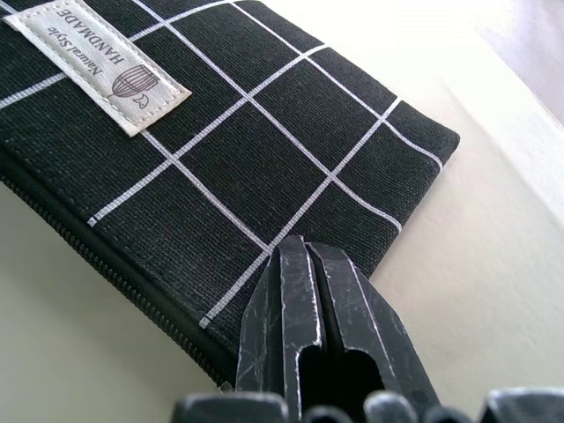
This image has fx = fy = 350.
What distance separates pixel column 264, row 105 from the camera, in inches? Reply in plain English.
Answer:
In this image, the depth of pixel column 264, row 105 is roughly 4.7 in.
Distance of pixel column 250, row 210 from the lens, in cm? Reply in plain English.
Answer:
From the lens, pixel column 250, row 210 is about 10.2 cm away.
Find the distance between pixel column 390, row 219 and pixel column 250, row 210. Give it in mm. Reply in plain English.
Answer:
Straight-line distance, pixel column 390, row 219 to pixel column 250, row 210: 47 mm.
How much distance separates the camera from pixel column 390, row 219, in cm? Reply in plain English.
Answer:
The estimated depth of pixel column 390, row 219 from the camera is 11.5 cm.
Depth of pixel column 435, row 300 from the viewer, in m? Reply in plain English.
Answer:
The distance from the camera to pixel column 435, row 300 is 0.119 m.
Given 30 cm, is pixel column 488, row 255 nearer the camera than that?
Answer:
yes
